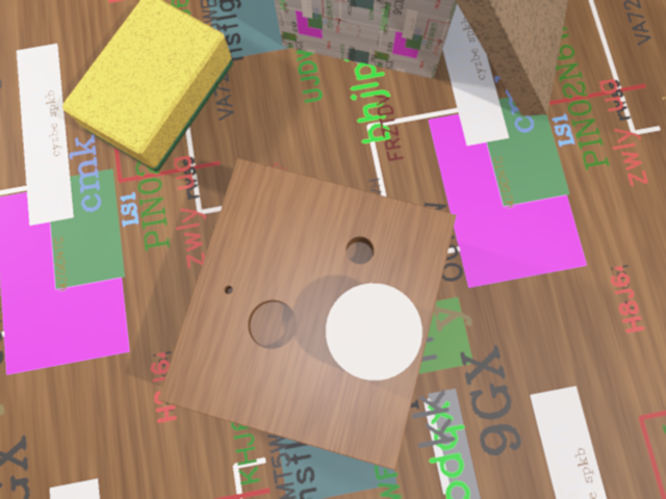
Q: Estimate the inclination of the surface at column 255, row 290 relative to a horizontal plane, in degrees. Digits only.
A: 0
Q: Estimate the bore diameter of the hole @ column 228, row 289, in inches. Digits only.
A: 0.2
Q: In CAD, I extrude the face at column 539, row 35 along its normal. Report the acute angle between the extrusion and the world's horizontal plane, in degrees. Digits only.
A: 33
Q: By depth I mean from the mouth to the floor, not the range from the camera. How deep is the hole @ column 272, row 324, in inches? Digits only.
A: 0.3
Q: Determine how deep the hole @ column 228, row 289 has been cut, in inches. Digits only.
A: 0.4
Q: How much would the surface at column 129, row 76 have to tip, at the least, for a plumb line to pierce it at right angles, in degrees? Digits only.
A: 0
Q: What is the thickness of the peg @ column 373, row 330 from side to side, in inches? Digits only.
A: 1.8
